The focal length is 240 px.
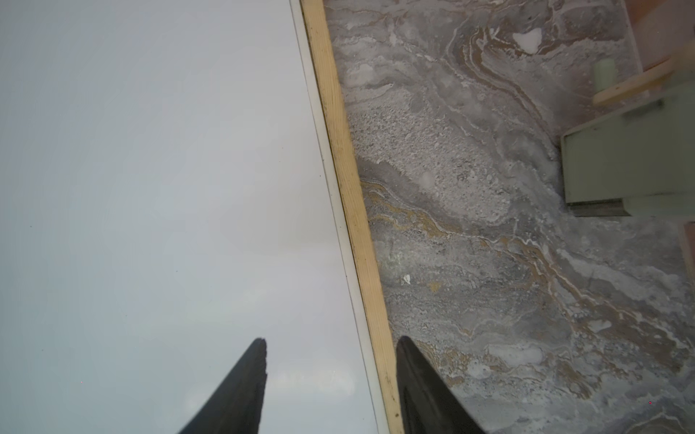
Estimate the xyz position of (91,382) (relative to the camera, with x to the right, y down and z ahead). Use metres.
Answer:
(-0.189, 0.126, 0.191)

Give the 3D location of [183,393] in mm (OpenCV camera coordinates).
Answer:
(-114, 131, 188)

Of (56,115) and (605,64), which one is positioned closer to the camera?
(605,64)

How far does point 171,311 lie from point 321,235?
130 millimetres

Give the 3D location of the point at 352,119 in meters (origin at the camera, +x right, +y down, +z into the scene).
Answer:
(0.017, -0.068, 0.187)

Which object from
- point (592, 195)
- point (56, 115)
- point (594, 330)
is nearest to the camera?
point (592, 195)

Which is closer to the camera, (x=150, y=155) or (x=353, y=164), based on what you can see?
(x=353, y=164)

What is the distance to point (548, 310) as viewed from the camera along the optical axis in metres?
0.179

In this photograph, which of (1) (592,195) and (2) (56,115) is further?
(2) (56,115)

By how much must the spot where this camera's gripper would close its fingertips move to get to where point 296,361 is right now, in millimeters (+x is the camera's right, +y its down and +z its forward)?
(-25, 55, 90)

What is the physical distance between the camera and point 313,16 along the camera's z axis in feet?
0.563

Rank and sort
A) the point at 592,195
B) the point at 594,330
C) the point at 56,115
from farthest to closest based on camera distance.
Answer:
1. the point at 56,115
2. the point at 594,330
3. the point at 592,195

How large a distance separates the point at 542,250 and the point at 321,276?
16.7 centimetres

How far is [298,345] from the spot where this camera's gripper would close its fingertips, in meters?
0.103

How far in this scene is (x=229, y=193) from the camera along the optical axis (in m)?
0.190

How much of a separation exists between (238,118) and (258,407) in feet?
0.582

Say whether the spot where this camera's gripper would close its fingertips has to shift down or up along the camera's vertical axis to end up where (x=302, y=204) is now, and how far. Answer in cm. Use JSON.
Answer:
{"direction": "up", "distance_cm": 5.7}

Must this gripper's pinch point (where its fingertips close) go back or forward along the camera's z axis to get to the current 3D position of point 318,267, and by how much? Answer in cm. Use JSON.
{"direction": "forward", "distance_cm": 9.1}

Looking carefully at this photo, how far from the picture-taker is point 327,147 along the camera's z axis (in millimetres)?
188

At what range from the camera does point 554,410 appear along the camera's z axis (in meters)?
0.177

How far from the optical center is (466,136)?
184 millimetres

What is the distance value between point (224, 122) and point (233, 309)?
137mm

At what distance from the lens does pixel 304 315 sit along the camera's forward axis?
0.607ft

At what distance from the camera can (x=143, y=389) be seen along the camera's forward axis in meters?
0.189

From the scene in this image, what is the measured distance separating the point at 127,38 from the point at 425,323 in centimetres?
31.7

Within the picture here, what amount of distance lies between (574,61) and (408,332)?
0.750ft

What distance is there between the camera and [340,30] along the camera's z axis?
19.0 centimetres
